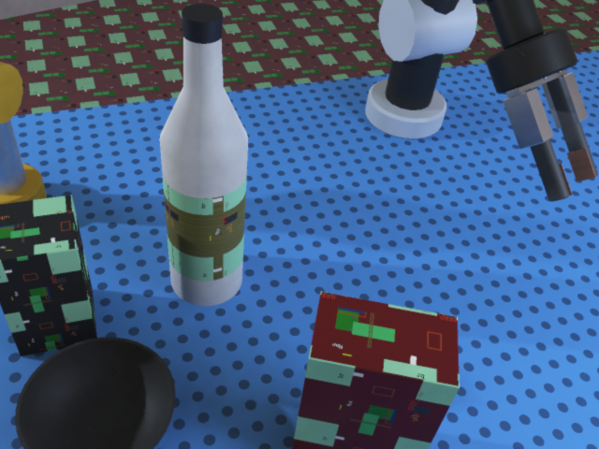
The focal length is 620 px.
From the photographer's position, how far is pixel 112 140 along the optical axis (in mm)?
821

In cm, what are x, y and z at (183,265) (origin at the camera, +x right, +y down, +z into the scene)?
(-11.3, 4.0, 60.4)

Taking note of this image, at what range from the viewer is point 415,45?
0.780m

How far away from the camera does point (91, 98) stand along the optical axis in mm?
2327

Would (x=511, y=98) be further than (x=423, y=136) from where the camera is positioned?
No

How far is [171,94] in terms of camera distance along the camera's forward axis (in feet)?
7.868

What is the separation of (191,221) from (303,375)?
182mm

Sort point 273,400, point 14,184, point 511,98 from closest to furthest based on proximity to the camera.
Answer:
point 273,400
point 511,98
point 14,184

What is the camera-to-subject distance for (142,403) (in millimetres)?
550

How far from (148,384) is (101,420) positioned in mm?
48

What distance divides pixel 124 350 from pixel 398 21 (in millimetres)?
527

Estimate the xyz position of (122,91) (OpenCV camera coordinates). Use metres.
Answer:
(-0.682, -0.512, 2.381)

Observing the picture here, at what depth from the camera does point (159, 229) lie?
713 mm

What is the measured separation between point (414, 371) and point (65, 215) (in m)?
0.321

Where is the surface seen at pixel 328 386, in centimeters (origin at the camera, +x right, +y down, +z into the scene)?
(2.0, 11.2, 43.0)

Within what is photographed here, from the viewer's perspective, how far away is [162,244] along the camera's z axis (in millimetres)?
697

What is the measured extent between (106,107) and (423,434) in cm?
64.1

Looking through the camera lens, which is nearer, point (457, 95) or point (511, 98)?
point (511, 98)

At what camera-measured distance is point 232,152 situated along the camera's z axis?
519mm

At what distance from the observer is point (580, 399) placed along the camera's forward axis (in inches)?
23.73

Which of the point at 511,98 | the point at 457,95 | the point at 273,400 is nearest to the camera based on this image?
the point at 273,400

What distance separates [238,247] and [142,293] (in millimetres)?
120
